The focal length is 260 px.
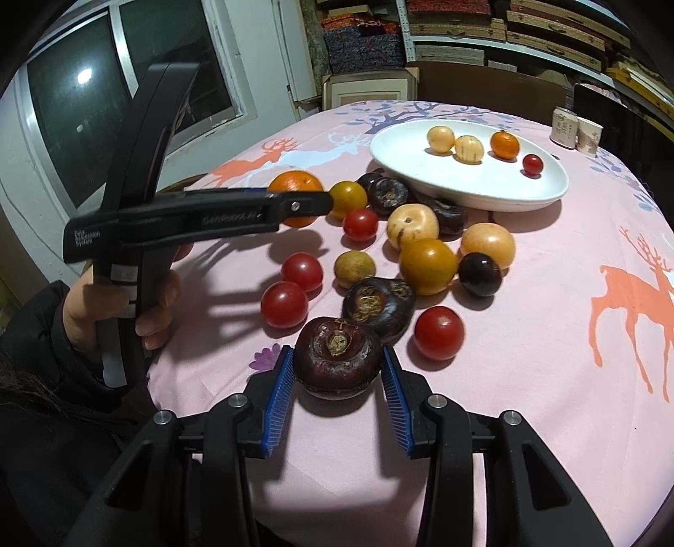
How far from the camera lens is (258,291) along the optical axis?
19.5 cm

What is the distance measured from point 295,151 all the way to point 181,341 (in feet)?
1.175

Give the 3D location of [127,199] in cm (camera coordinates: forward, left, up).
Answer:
(8.9, 10.2, 4.3)

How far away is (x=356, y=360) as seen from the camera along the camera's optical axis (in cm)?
10.9

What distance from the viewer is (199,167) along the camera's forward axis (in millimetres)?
1103

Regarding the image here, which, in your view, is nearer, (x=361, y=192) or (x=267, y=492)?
(x=267, y=492)

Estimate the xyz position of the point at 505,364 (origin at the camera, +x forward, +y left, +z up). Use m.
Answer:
(0.125, -0.098, -0.046)

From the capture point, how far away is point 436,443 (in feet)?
0.196

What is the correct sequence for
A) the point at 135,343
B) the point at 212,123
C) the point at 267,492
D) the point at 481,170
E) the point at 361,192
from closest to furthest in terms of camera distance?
the point at 267,492 < the point at 135,343 < the point at 361,192 < the point at 481,170 < the point at 212,123

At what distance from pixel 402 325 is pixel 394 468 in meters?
0.079

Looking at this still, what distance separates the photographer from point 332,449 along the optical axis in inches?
4.43

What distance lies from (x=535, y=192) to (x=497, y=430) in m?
0.282

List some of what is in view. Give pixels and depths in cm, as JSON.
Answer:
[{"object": "dark fruit", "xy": [337, 363], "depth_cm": 10.8}]

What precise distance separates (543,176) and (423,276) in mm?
266

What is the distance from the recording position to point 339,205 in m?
0.225

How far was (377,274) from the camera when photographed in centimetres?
18.8

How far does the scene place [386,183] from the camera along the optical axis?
224 millimetres

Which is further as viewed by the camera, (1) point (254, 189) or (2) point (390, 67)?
(2) point (390, 67)
